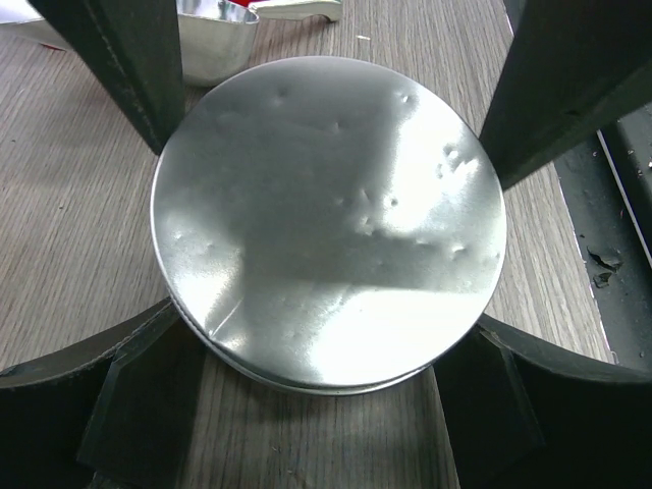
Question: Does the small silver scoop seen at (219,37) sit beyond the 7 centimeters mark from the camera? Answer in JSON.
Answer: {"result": true}

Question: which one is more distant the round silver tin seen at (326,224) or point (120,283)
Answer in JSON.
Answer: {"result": "point (120,283)"}

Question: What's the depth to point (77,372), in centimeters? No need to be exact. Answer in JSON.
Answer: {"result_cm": 7}

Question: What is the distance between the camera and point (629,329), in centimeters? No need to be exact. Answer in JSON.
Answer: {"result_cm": 17}

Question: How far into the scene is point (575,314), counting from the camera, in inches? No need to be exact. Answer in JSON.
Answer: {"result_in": 6}

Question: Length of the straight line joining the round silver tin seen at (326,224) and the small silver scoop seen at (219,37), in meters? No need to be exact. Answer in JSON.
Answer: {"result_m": 0.13}

